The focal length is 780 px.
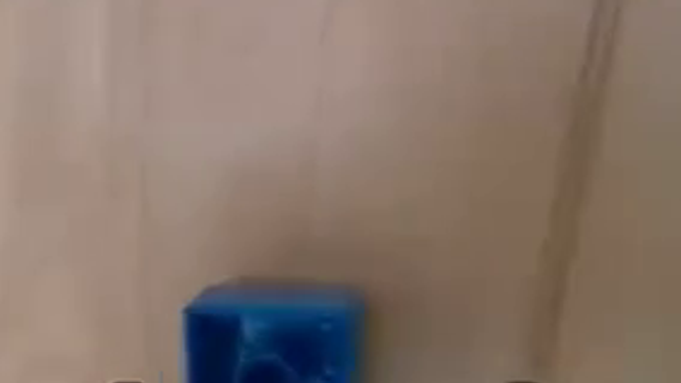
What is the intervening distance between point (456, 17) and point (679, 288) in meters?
0.069

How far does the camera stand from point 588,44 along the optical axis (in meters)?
0.158

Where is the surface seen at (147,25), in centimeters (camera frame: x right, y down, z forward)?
(-4.2, -3.5, 16.8)

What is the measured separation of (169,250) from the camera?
6.83 inches

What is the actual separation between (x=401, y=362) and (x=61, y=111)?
3.73 inches

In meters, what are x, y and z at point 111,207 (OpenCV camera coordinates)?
(-0.053, 0.003, 0.174)

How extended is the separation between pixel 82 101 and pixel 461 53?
0.082 m

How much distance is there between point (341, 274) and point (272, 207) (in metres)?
0.021

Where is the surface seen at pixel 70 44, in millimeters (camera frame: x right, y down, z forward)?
(-60, -33, 171)

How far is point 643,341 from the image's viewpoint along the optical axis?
0.163 m

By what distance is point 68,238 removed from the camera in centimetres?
17.6

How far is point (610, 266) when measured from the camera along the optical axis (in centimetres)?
16.2

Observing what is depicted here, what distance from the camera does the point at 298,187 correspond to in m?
0.168

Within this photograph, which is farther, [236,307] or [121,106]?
[121,106]

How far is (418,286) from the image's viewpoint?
0.168 meters

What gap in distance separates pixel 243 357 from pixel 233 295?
15 mm

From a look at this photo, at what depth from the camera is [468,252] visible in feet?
0.543

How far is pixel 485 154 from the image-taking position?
0.535 feet

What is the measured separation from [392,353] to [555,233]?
0.042 m
